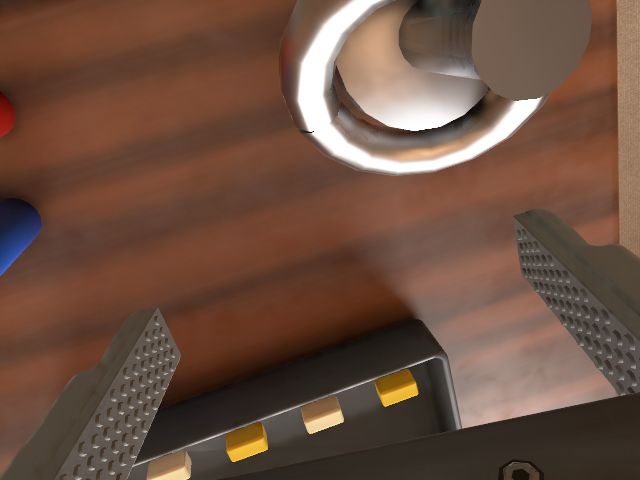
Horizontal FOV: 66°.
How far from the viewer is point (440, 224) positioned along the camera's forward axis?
0.334 metres

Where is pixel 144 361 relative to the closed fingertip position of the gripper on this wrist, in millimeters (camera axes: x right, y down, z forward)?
(-54, 19, -15)

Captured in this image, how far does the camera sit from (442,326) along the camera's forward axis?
14.46 inches

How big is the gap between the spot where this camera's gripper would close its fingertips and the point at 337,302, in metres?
0.192

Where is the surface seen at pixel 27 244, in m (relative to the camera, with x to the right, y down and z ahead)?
(-0.159, 0.002, 0.265)

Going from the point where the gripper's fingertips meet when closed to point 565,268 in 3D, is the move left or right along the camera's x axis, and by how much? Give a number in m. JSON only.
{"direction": "right", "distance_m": 0.051}

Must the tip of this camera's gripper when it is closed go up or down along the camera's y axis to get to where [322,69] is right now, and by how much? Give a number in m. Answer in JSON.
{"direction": "up", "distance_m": 0.077}

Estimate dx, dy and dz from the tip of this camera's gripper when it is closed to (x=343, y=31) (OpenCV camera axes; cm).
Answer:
(0.3, -8.6, 1.4)

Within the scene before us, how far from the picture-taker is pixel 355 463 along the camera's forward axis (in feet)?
0.201

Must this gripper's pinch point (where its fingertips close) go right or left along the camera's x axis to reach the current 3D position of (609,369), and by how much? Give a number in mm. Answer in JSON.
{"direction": "right", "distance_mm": 54}

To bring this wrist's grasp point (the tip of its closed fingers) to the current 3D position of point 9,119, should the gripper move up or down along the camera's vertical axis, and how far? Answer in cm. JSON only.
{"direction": "up", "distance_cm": 7.8}

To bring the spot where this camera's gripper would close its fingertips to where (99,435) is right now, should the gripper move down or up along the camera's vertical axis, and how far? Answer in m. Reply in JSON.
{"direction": "down", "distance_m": 0.029}

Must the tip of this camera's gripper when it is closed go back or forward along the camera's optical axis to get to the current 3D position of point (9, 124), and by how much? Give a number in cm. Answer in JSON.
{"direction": "forward", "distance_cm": 10.3}

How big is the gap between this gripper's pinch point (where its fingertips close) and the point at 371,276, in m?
0.190

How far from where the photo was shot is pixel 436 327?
14.43 inches

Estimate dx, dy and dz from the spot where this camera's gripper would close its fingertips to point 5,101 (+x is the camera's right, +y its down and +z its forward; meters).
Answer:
(-0.167, -0.087, 0.100)

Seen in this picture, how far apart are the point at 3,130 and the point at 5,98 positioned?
0.059 ft

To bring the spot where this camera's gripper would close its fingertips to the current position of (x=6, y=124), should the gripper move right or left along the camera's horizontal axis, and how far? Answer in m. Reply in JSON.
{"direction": "left", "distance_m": 0.166}
